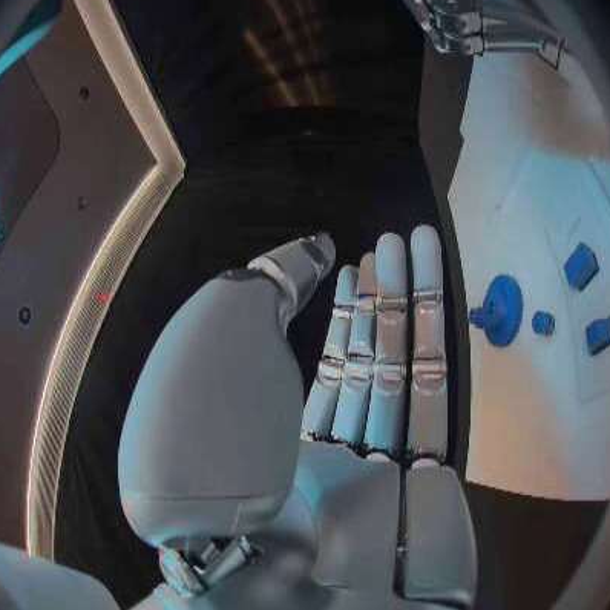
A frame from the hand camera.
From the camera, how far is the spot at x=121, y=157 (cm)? 104.2 cm.
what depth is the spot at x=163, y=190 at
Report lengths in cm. 139.8 cm.
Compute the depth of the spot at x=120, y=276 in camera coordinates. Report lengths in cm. 122.0 cm.
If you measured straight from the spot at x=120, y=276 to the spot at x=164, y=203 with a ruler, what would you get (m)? 0.613 m.
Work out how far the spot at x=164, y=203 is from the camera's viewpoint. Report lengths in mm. 1430 mm.
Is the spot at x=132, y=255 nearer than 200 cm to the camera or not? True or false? True.
